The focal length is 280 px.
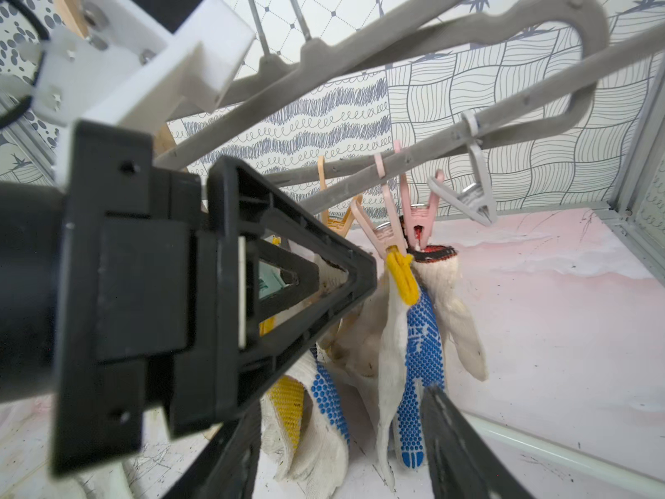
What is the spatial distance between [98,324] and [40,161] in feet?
3.022

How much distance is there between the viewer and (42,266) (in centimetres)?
6.5

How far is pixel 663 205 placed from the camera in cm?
42.9

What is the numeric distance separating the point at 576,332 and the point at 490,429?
16.2 centimetres

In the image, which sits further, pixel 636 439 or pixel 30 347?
pixel 636 439

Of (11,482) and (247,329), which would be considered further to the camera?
(11,482)

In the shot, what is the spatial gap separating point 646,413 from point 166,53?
44.1cm

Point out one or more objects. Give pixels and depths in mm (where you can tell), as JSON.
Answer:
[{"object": "pink peg", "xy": [380, 233]}, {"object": "blue-dotted glove", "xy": [419, 345], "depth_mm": 212}, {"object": "grey peg", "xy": [475, 198]}]

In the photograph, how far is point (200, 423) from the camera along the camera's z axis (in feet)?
0.217

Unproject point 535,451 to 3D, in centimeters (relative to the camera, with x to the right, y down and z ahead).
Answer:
(19.0, 17.5, 25.9)

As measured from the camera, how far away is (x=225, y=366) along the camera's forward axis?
69 millimetres

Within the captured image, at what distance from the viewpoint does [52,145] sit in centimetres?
66.9

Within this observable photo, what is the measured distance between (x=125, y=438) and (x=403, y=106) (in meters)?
0.521

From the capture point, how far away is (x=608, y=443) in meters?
0.250

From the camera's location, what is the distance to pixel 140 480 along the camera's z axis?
327 millimetres

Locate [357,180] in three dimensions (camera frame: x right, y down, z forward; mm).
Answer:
(15, -38, 164)

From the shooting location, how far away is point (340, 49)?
13.7 cm

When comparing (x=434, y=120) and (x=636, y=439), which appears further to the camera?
(x=434, y=120)
